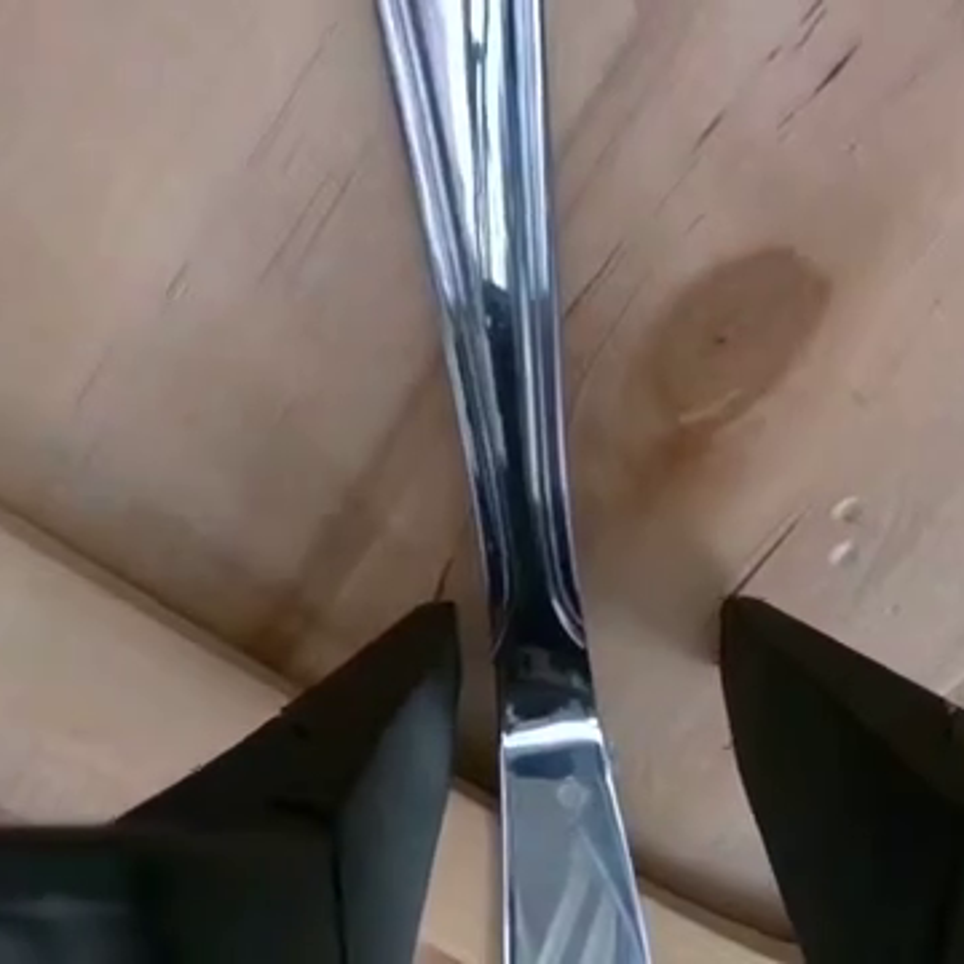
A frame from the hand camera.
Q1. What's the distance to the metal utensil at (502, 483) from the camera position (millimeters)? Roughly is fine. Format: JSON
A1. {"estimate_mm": 96}

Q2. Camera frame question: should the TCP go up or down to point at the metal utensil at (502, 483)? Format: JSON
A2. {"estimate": "up"}

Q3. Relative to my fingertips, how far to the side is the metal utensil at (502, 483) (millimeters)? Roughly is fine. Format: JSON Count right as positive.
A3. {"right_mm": -12}

